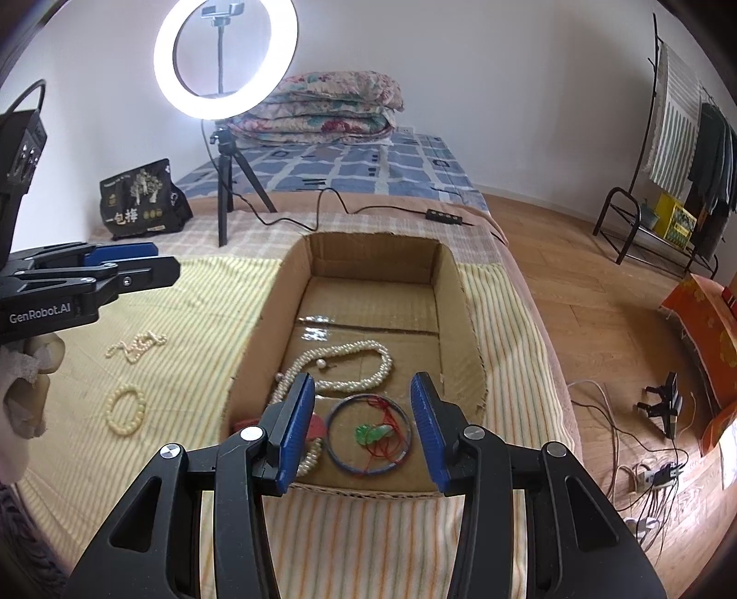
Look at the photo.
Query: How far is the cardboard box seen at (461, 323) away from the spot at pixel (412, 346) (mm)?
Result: 59 mm.
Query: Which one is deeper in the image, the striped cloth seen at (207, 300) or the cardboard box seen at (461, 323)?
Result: The striped cloth.
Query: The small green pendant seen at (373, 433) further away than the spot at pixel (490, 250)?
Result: No.
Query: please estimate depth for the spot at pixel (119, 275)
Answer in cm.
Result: 10.6 cm.
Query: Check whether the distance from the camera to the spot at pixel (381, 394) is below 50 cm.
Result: Yes.
